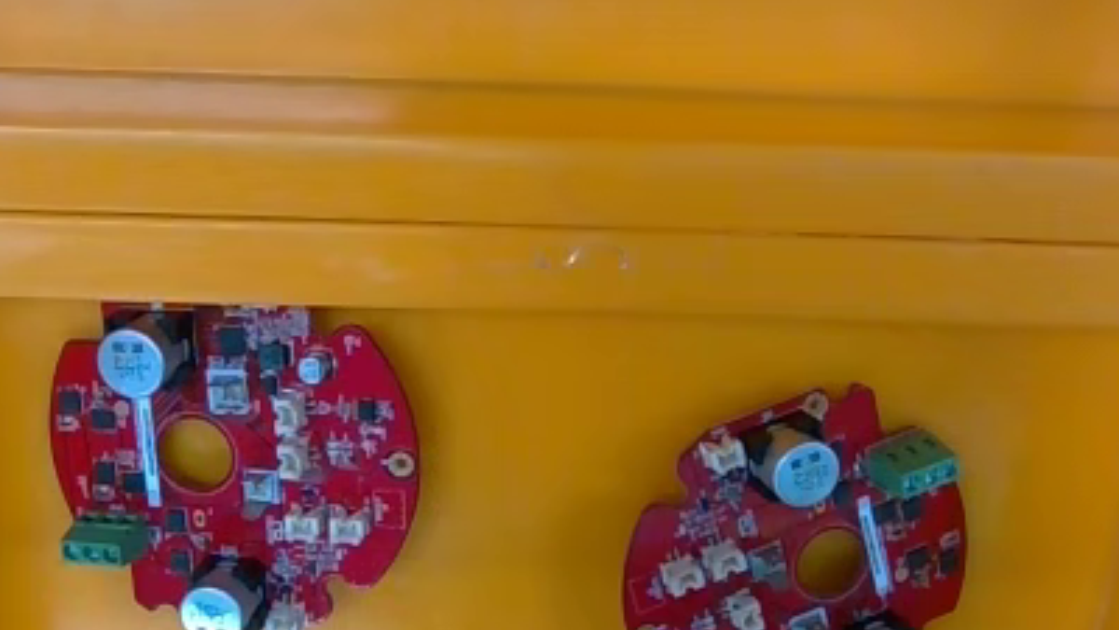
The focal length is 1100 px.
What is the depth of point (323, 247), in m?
0.190
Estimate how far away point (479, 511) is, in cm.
27.6
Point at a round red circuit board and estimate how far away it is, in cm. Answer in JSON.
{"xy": [317, 460], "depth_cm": 25.8}
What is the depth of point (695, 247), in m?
0.191
